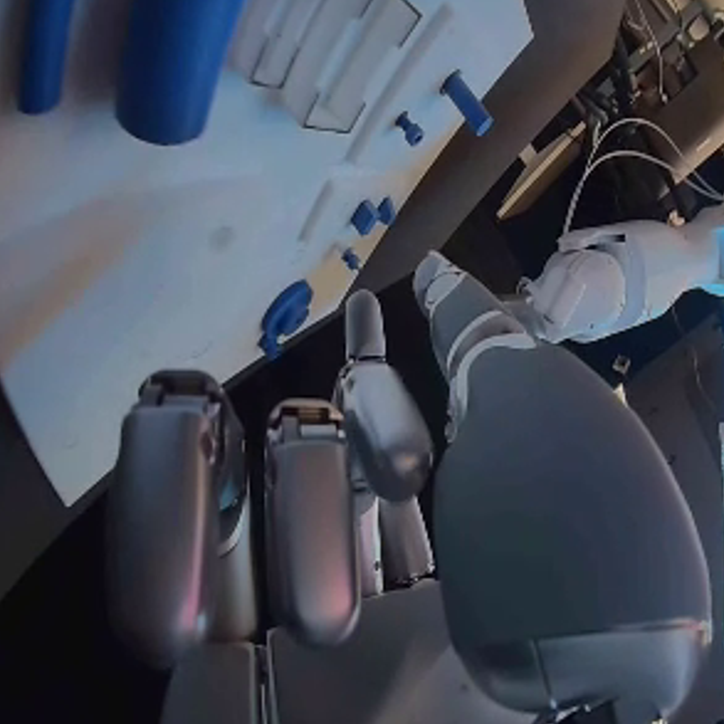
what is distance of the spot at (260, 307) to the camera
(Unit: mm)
~305 mm
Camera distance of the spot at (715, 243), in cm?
~26.9 cm
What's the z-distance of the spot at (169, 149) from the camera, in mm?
~124 mm
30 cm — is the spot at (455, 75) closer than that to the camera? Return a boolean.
true
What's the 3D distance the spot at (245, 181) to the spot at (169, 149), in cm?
~5.6 cm
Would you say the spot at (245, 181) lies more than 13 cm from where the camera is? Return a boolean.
true
